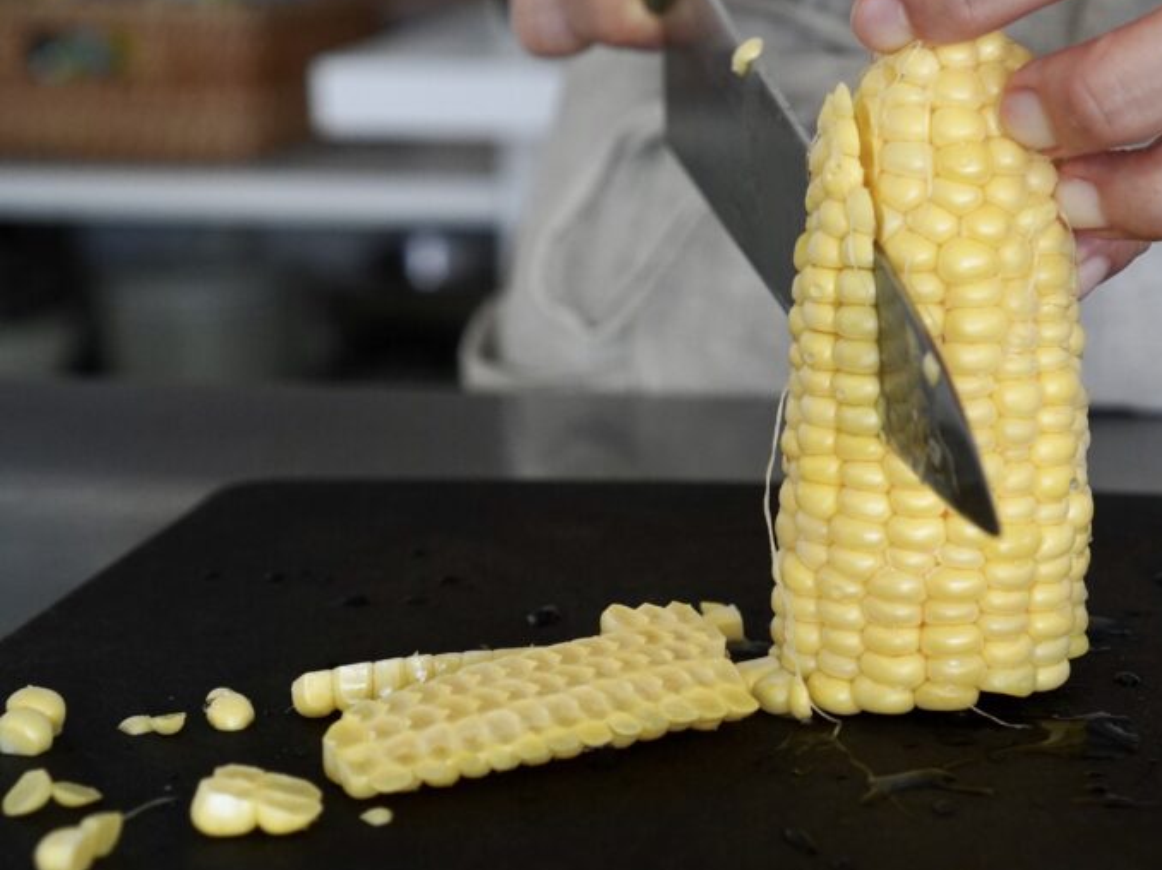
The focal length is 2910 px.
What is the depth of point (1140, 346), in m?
0.67
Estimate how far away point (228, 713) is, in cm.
49.3
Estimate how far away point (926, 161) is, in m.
0.49
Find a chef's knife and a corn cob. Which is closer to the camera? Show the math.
Chef's knife: at (773, 211), depth ≈ 55.4 cm
Corn cob: at (1008, 377), depth ≈ 49.3 cm
Compare the depths: 49.3 < 55.4
Closer to the camera: corn cob
